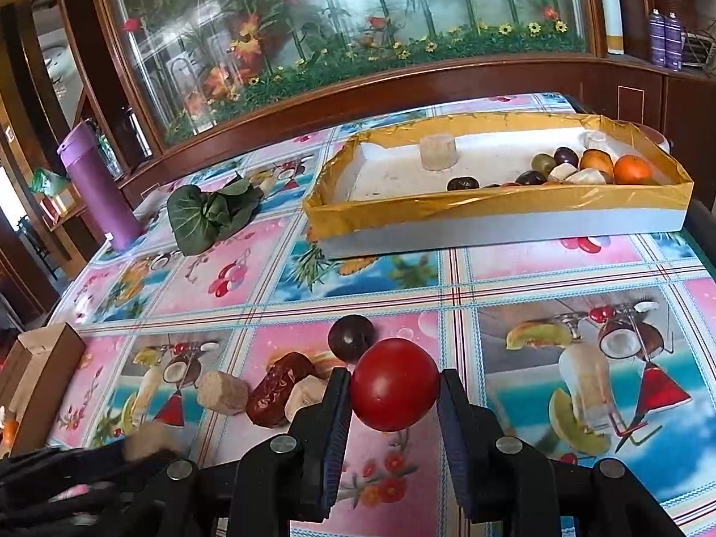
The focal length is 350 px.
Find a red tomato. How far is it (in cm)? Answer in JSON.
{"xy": [394, 385], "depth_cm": 10.7}
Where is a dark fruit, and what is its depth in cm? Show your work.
Location: (350, 337)
Opposite edges: (334, 354), (367, 319)
Size in pixels = sqrt((367 - 334)^2 + (354 - 319)^2) = 48 px
Physical size: about 2.7 cm
Depth = focal length * physical size / size in pixels = 350 * 2.7 / 48 = 19.7 cm
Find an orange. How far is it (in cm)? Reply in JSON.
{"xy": [630, 170], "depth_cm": 23.2}
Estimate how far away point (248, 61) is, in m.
1.017
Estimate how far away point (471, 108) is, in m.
0.411
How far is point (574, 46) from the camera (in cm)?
90.1
